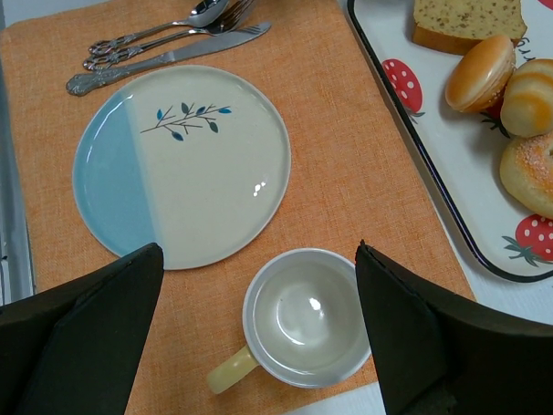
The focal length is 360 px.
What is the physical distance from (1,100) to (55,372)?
0.439m

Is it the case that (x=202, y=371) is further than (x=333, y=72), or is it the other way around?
(x=333, y=72)

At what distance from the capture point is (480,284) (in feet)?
1.012

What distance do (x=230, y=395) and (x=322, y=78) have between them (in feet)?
1.009

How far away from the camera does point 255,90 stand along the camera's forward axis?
357 mm

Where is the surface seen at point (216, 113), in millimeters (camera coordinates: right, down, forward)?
(-60, -94, 359)

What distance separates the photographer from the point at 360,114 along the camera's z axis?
0.353 m

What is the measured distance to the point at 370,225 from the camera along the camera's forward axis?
0.322 metres

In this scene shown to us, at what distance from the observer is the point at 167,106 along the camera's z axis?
14.33 inches

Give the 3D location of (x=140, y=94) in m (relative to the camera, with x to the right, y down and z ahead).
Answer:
(-0.141, -0.117, 0.368)

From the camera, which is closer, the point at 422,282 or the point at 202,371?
the point at 422,282

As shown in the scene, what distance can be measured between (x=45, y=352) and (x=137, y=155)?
30.4 centimetres

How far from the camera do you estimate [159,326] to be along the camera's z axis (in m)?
0.304

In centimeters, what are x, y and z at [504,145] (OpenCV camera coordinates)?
(22.3, -6.1, 35.0)

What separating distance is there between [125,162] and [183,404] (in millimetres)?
224

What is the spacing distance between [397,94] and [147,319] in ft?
1.083

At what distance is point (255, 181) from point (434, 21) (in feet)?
0.817

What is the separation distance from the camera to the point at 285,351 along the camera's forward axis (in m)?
0.267

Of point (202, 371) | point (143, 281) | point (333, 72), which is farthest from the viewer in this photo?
point (333, 72)

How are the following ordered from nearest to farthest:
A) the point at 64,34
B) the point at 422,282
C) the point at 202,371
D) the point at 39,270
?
the point at 422,282 → the point at 202,371 → the point at 39,270 → the point at 64,34

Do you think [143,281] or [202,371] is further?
[202,371]

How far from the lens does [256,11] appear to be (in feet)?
1.313

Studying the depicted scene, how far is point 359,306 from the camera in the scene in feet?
0.766
